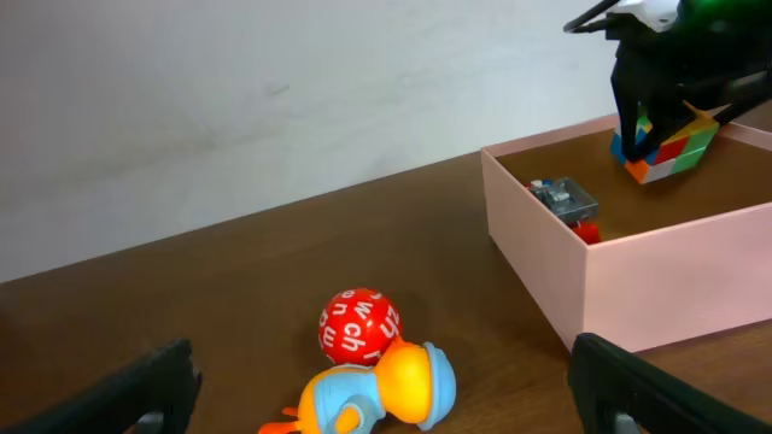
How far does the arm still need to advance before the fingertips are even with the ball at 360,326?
Approximately 15.2 centimetres.
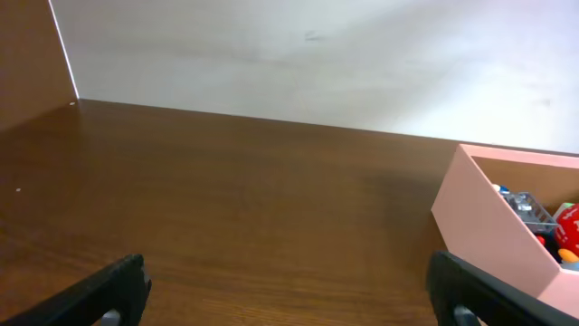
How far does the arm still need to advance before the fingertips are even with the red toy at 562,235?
Approximately 15.8 centimetres.
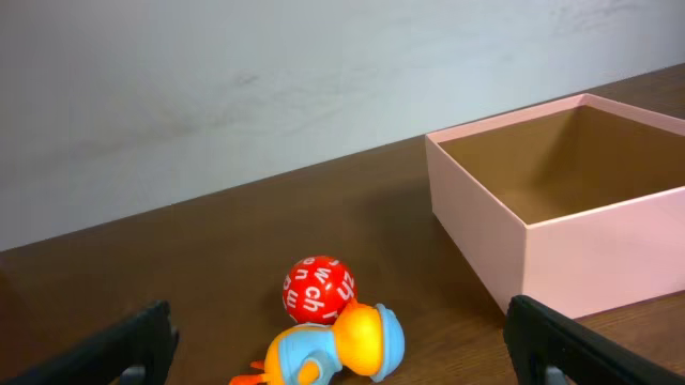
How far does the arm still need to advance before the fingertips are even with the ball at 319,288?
Approximately 15.3 centimetres.
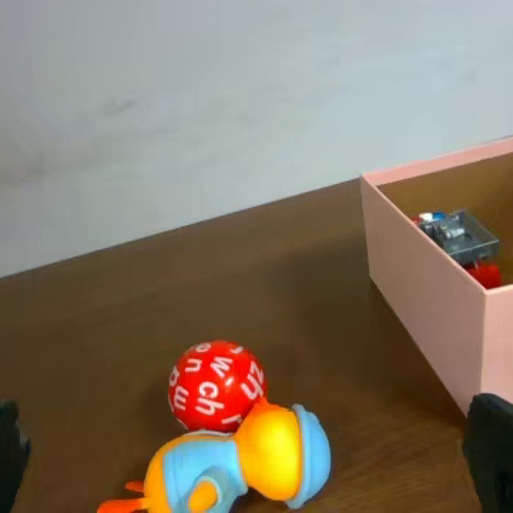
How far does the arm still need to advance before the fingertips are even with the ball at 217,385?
Approximately 15.2 centimetres.
